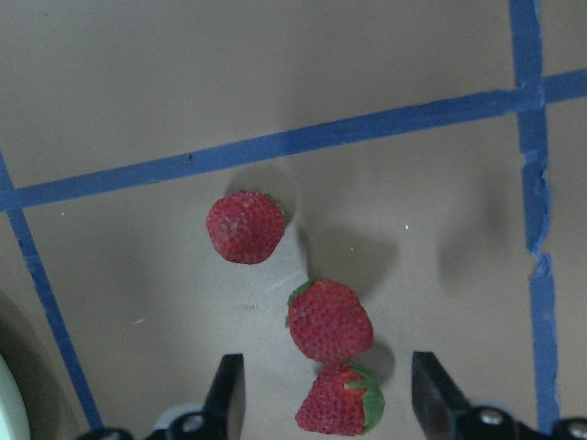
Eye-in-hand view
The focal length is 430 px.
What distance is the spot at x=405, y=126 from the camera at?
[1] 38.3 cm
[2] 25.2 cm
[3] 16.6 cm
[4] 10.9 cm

3

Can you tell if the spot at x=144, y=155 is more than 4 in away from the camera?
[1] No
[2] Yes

2

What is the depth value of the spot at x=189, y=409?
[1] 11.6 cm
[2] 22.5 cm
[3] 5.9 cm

2

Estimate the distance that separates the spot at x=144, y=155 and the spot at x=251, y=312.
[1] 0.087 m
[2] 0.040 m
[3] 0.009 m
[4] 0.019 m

1

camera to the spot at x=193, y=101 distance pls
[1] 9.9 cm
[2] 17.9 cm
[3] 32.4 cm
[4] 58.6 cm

2

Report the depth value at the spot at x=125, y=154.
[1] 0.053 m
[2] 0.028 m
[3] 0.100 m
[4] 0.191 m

4

